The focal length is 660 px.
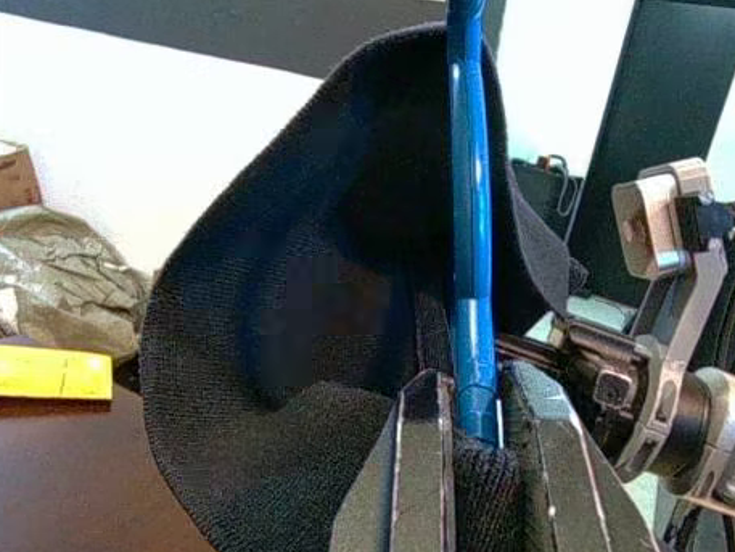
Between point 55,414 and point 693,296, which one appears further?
point 55,414

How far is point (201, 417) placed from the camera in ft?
0.42

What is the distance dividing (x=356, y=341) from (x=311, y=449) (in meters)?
0.04

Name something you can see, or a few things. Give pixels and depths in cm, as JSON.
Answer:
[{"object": "blue bar", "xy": [467, 245], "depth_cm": 11.1}]

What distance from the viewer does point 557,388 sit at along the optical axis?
9.3 cm

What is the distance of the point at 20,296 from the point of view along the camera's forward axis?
59.95 inches

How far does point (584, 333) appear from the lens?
237 mm

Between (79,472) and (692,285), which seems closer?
(692,285)

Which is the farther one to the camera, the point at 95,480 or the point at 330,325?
the point at 95,480

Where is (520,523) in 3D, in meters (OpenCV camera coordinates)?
(0.018, 0.029, 0.074)

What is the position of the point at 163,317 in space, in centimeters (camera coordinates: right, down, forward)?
(-4.0, 0.8, 13.1)

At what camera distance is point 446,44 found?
12.1 centimetres

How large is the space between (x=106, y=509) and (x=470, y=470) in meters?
0.51

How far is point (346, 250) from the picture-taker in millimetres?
150

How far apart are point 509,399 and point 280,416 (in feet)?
0.16

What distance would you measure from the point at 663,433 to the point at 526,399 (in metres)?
0.17

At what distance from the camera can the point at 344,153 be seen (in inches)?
5.37

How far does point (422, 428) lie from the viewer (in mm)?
82
